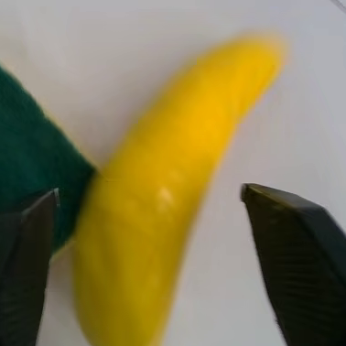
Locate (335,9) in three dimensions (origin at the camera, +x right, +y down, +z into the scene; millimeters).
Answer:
(108, -109, 251)

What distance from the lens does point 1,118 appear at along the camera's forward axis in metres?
0.112

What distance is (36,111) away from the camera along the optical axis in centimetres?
11.9

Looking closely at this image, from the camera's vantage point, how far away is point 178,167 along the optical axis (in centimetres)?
11.3

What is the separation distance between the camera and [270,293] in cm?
8.9

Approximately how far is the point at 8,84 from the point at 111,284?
0.243ft

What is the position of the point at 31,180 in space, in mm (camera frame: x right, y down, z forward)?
(-45, 3, 112)

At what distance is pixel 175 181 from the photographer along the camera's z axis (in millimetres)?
111

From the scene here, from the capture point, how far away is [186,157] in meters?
0.115

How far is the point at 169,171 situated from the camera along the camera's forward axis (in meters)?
0.111

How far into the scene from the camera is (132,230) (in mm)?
101
